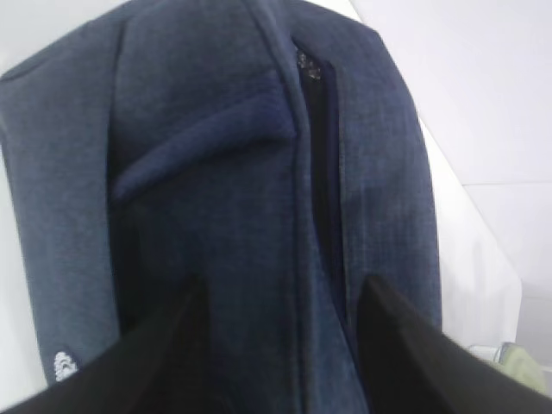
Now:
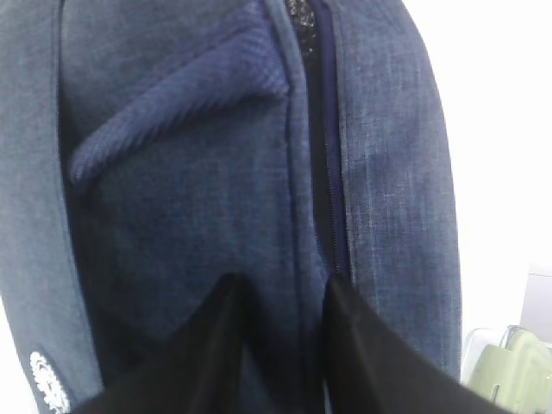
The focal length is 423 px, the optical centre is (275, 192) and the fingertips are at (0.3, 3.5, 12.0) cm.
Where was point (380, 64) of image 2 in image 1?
[375, 114]
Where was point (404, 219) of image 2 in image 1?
[392, 244]
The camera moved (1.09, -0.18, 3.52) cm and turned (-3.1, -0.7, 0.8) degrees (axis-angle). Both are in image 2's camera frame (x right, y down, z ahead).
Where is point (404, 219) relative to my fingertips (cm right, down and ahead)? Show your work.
Match in image 1: (392, 244)
Lens distortion: small
Without the rotation = (392, 244) rotated by (3.1, 0.7, -0.8) degrees = (398, 219)
Parallax in x = 398 - 404 = -6 px, too small to triangulate
Depth ~ 11.6 cm
Right of the camera = (x - centre x) * depth / focal length = (404 - 275) * 11.6 / 423 = 3.5 cm
Down from the camera = (y - centre y) * depth / focal length = (219 - 192) * 11.6 / 423 = 0.7 cm
From the fingertips = (right, down, depth) - fingertips = (3.5, 0.7, 11.6) - (0.3, 3.5, 12.0) = (3.2, -2.8, -0.4) cm
If I closed now, would that point be between the fingertips? no
